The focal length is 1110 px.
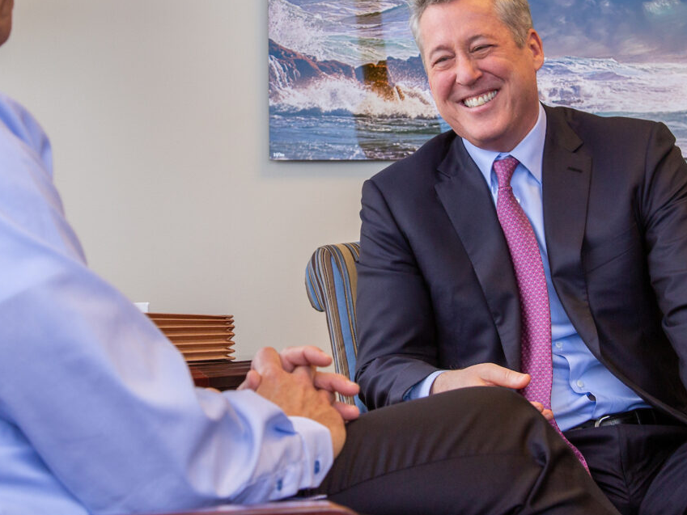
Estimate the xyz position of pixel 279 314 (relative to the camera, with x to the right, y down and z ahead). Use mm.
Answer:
(-175, 153, 3061)

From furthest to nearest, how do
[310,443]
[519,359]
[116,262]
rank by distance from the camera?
[116,262] > [519,359] > [310,443]

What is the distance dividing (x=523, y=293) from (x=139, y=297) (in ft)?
4.06

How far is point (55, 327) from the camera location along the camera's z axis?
3.30ft

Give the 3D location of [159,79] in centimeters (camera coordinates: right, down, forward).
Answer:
(-51, -49, 305)

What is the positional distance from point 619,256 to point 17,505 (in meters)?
1.38

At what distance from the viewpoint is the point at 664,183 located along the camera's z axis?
2.18 m

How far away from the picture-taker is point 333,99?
3.04 m

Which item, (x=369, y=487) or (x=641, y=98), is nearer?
(x=369, y=487)

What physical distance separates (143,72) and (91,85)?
15 centimetres

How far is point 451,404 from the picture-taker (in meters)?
1.46

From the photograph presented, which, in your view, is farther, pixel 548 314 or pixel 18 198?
pixel 548 314

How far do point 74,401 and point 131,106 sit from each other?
83.4 inches

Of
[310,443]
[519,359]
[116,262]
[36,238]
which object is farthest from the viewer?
[116,262]

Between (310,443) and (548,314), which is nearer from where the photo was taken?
(310,443)

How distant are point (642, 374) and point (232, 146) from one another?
1.38 meters

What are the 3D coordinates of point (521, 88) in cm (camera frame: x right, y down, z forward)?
(37, -35, 231)

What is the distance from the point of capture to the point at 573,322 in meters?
2.12

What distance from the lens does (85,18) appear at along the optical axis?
305cm

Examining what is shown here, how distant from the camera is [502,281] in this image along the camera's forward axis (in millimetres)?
2174

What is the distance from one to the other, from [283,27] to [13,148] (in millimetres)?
2046

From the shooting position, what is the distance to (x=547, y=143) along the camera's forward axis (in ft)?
7.55

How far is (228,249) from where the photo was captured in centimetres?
306
